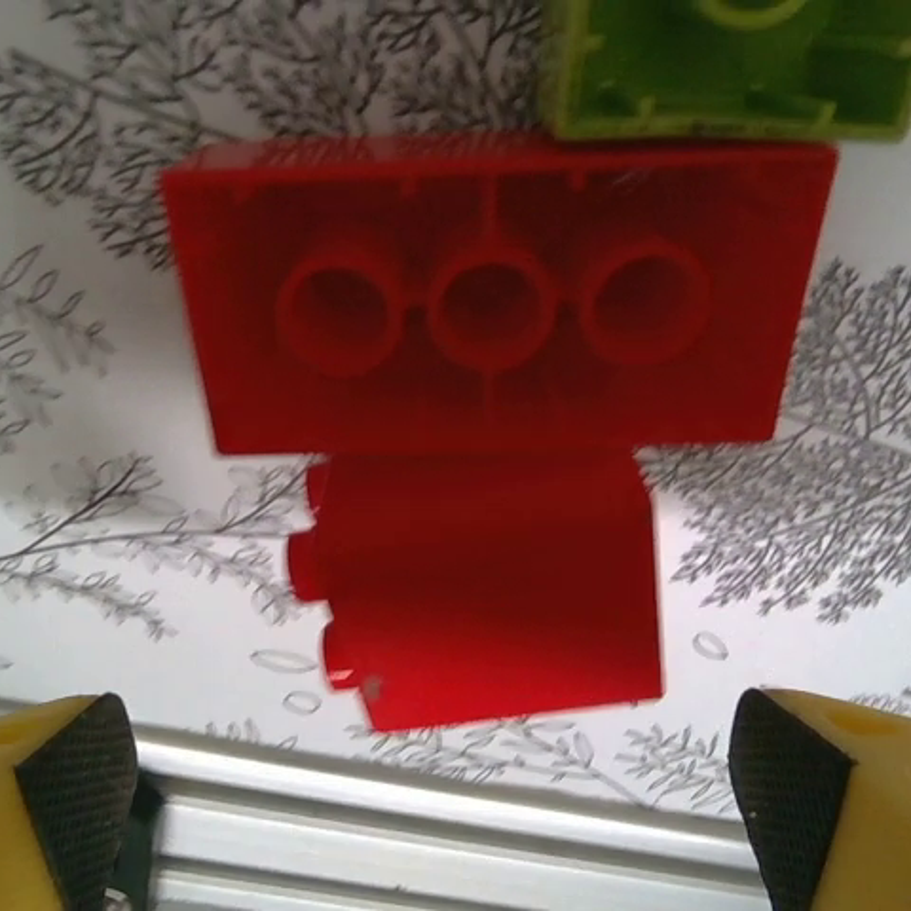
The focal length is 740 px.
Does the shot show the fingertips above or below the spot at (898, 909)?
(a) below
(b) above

b

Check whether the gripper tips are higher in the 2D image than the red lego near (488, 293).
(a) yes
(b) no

b

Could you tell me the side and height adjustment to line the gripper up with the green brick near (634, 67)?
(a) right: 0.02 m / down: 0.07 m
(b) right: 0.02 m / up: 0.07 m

b

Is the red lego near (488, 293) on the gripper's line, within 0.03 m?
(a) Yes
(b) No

b

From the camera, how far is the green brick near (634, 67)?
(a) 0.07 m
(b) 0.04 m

a

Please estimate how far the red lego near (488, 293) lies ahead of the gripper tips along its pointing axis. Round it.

0.01 m

